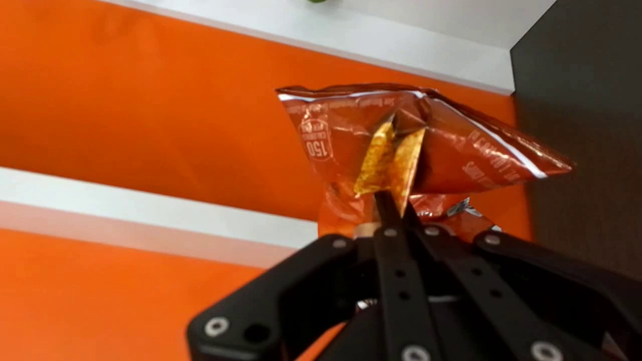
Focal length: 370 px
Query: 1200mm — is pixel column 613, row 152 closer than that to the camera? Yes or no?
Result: yes
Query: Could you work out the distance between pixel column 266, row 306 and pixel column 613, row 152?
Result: 562mm
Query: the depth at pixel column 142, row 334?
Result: 443mm
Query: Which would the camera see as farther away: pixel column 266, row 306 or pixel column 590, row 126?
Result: pixel column 590, row 126
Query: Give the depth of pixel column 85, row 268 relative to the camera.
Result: 460mm
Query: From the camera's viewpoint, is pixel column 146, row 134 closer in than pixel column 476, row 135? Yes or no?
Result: no
